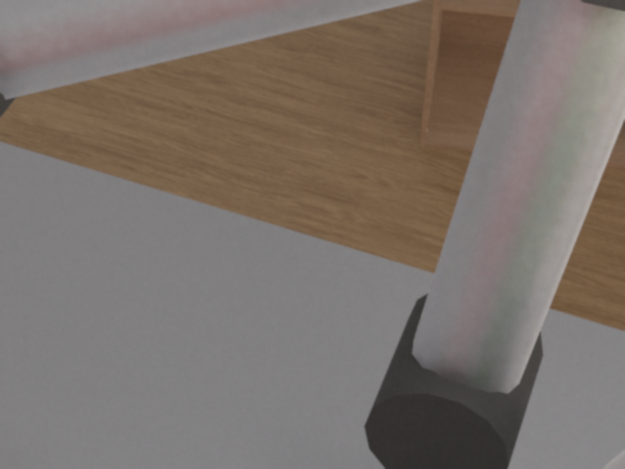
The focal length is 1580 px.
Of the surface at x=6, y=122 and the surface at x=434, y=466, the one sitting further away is the surface at x=6, y=122.
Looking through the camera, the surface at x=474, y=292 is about 818mm away.
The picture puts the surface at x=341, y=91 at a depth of 2587mm.
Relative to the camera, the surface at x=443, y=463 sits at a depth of 891mm.
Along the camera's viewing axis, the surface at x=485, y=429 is 861mm out.
